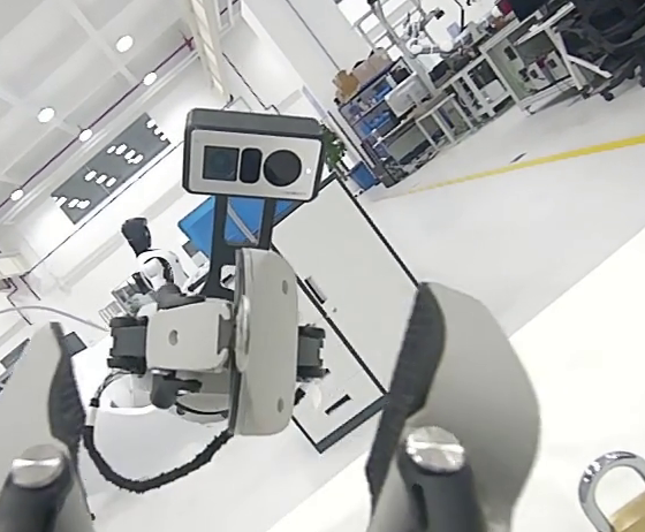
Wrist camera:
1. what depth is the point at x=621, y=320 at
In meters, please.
about 0.475 meters
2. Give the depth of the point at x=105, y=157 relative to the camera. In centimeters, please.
about 540.3 centimeters
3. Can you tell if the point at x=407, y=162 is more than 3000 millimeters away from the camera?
yes
